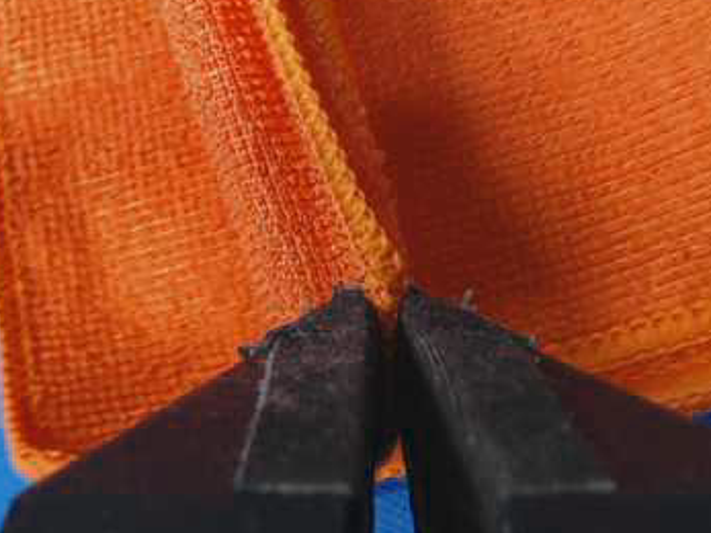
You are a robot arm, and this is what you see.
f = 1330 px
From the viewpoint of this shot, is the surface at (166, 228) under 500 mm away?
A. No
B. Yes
B. Yes
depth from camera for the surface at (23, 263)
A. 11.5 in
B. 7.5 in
B. 7.5 in
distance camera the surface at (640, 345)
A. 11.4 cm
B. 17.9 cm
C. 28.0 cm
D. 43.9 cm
B. 17.9 cm
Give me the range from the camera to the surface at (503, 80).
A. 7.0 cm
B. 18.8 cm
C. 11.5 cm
B. 18.8 cm
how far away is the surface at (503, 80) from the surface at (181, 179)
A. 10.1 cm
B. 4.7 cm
B. 4.7 cm
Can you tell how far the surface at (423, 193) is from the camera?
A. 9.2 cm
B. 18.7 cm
B. 18.7 cm
